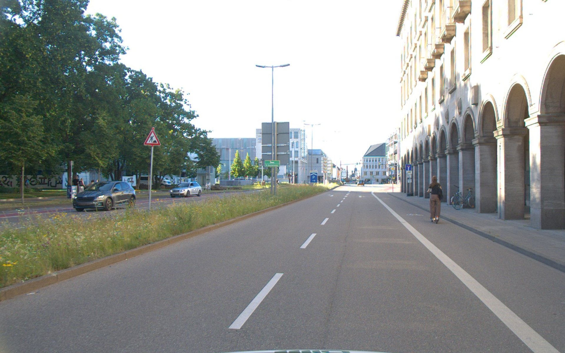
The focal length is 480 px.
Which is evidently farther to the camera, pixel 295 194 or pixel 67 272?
pixel 295 194

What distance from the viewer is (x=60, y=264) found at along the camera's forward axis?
7.08 metres

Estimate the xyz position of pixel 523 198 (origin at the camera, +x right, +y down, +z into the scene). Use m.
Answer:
(8.86, 0.88, 17.85)

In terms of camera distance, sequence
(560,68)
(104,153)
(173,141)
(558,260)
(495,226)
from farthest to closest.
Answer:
(173,141) > (104,153) > (495,226) > (560,68) > (558,260)

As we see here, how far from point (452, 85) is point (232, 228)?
18.1 m

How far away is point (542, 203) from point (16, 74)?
31.3 metres

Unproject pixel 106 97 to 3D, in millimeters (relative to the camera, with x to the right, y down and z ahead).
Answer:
(-18094, -7304, 47604)

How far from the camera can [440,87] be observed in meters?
27.8

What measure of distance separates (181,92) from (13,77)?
135ft

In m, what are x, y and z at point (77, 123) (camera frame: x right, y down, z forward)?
(-19.76, -4.53, 44.89)

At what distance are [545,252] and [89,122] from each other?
46.9m

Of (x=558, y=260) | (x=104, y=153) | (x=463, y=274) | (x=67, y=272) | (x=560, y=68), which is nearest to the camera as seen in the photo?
(x=67, y=272)

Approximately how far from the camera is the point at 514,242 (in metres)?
11.5

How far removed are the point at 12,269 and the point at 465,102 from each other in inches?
896

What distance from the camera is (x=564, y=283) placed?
744cm

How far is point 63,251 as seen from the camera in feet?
24.3

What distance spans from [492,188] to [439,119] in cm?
1150

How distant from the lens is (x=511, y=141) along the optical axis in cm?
1793

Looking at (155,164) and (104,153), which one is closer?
(104,153)

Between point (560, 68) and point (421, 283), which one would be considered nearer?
point (421, 283)

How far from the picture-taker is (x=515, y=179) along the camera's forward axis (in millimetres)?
17883

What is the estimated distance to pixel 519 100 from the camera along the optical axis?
57.7ft

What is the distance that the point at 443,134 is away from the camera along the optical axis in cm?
2836
